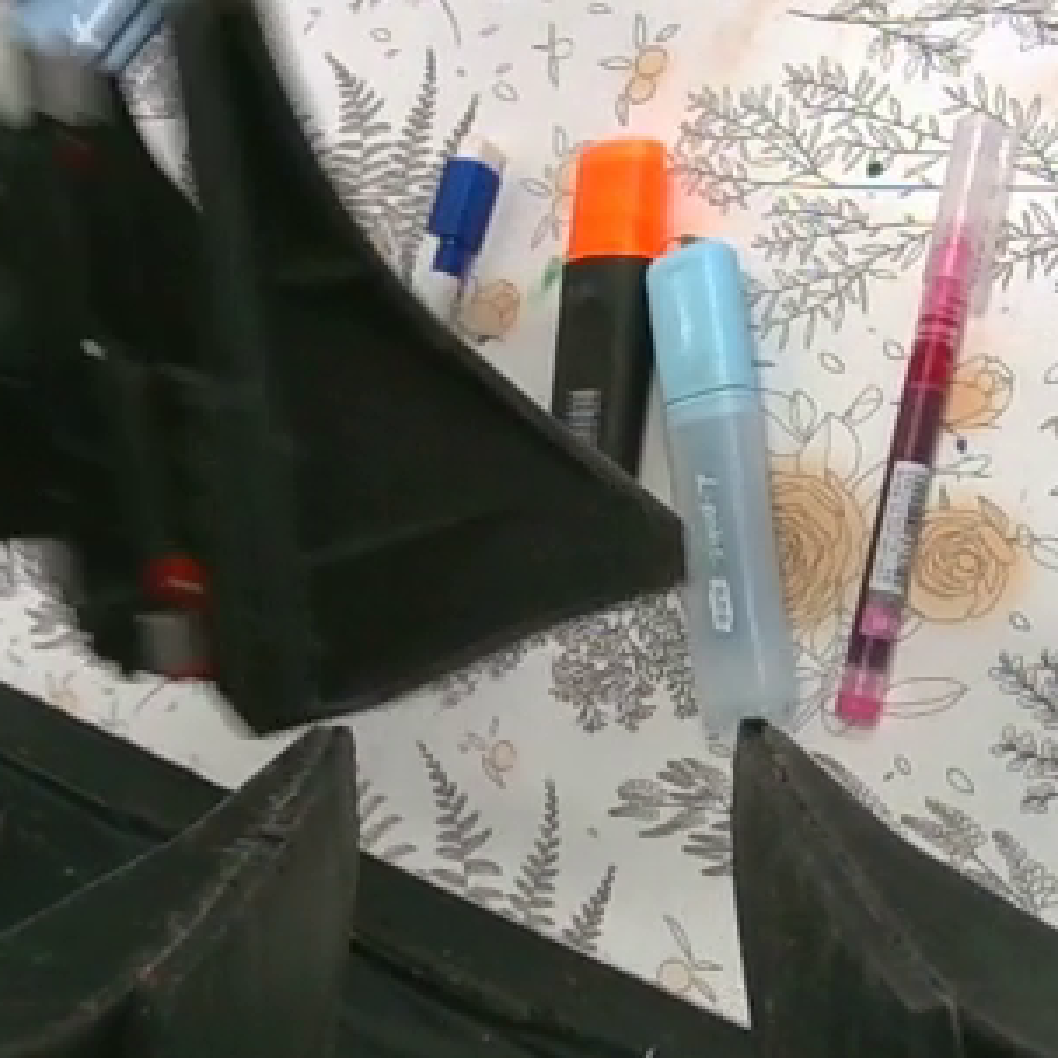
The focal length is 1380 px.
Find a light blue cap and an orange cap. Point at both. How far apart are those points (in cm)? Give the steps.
Light blue cap: pixel (700, 302), depth ~ 33.1 cm
Orange cap: pixel (619, 190), depth ~ 35.4 cm
Difference across the image ~ 3.8 cm
Depth difference = 35.4 - 33.1 = 2.3 cm
Straight-line distance = sqrt(difference across the image**2 + depth difference**2) = sqrt(3.8**2 + 2.3**2) = 4.4 cm
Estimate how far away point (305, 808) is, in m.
0.12
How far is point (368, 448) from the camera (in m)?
0.20
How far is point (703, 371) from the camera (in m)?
0.33
